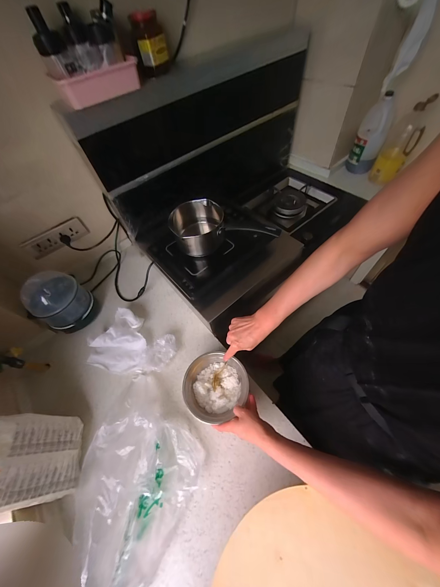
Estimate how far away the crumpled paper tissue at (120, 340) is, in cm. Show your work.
Edge pixels: (119, 307), (119, 374)
Actual span ≈ 20.5 cm
Apparent span = 374 - 307 = 67 px
Focal length ≈ 210 px
Distance from the camera = focal length · actual span / apparent span = 210 · 20.5 / 67 = 64.3 cm
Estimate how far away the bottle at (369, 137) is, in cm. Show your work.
Edge pixels: (389, 90), (356, 174)
Actual span ≈ 42.2 cm
Apparent span = √((389 - 356)² + (174 - 90)²) = 90 px
Distance from the camera = focal length · actual span / apparent span = 210 · 42.2 / 90 = 98.5 cm
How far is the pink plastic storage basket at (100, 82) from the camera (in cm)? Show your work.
Edge pixels: (59, 92), (138, 73)
Actual span ≈ 19.6 cm
Apparent span = √((138 - 59)² + (92 - 73)²) = 81 px
Distance from the camera = focal length · actual span / apparent span = 210 · 19.6 / 81 = 50.8 cm
